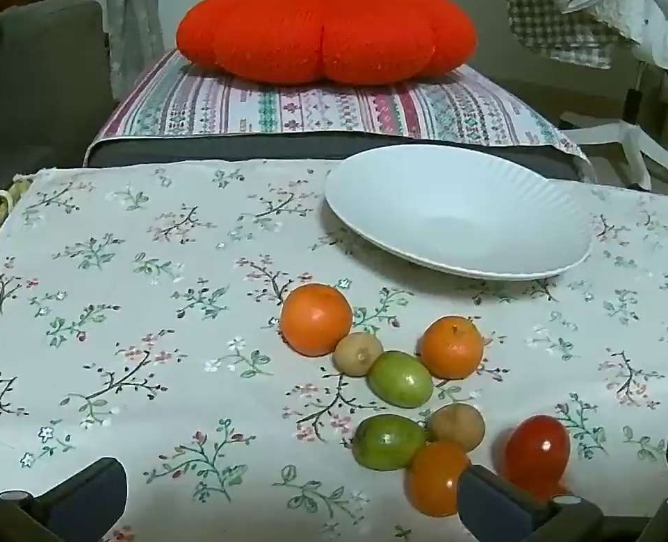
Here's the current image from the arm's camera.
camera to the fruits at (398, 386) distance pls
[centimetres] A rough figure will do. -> 27 centimeters.
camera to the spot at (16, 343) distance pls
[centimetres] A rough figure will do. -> 29 centimeters.
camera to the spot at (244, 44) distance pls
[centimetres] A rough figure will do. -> 51 centimeters.
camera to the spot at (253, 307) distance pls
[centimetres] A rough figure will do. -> 33 centimeters.
